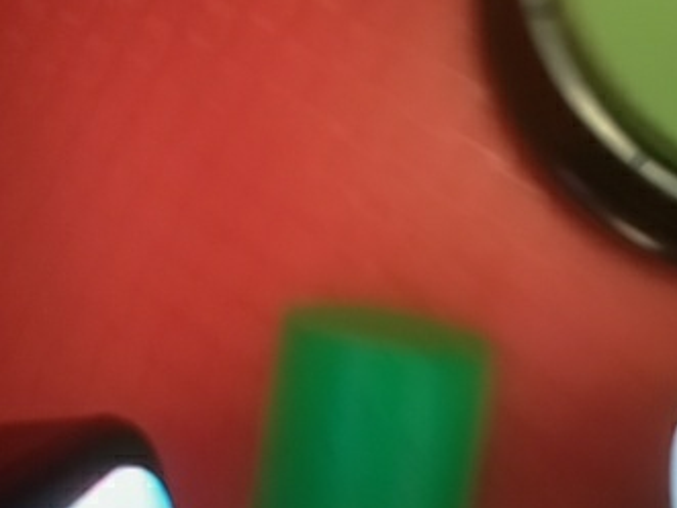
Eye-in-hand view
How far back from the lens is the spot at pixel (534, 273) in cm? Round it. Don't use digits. ten centimetres
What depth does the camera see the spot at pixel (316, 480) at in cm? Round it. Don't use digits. nine centimetres
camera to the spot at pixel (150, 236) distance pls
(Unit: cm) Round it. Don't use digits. twelve centimetres
